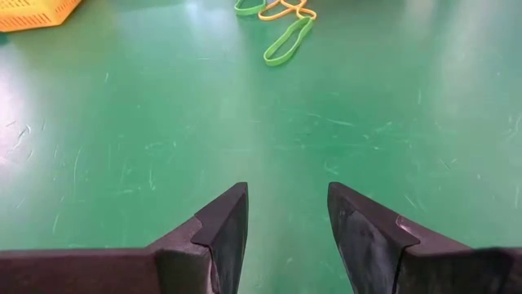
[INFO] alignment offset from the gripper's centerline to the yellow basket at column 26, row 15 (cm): 32 to the left; 10 up
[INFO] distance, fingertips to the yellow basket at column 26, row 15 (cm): 44
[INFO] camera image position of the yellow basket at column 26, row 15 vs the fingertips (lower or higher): higher
